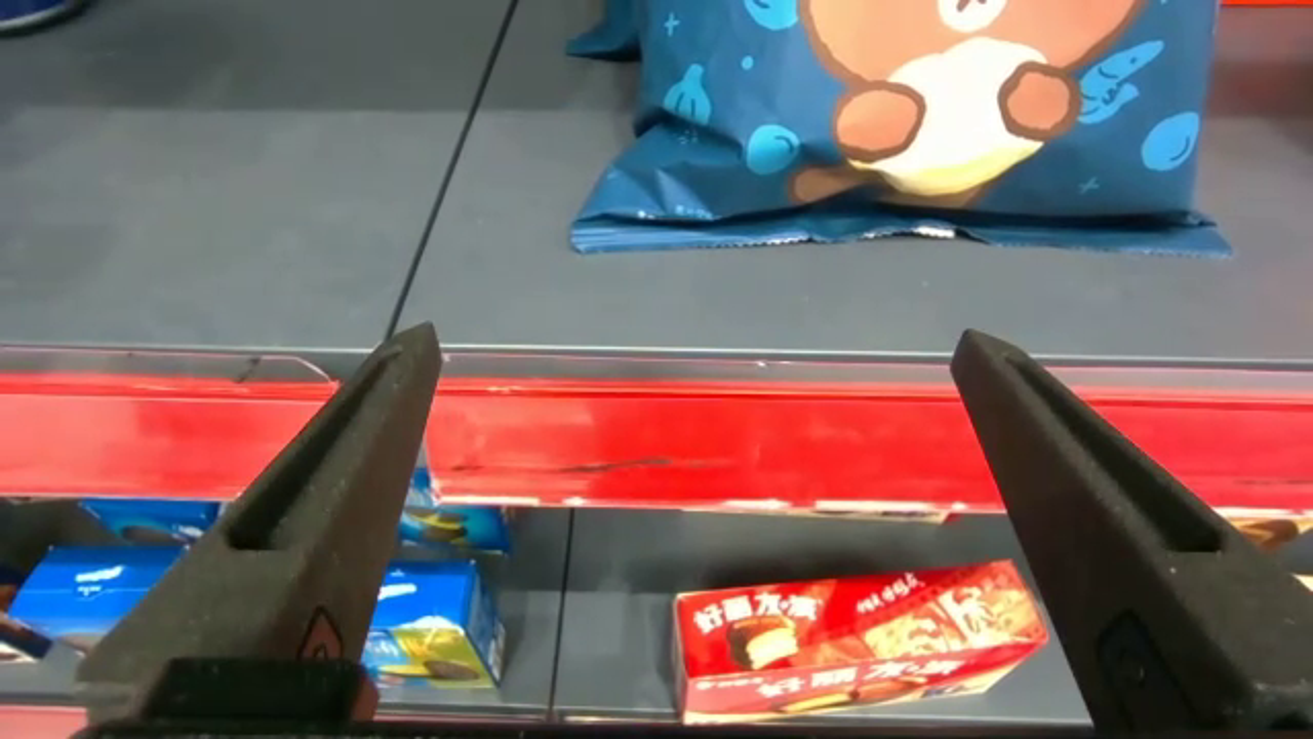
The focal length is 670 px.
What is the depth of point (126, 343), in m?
0.20
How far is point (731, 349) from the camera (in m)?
0.19
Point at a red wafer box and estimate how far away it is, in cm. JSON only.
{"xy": [827, 645], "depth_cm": 42.9}
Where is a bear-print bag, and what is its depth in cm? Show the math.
Pixel: (854, 120)
Edge pixels: (637, 127), (1199, 127)
Size in the image = 1199 - 637 = 562 px
Actual size: about 16.2 cm
Depth = focal length * actual size / size in the image = 670 * 16.2 / 562 = 19.3 cm
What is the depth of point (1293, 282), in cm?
20.9
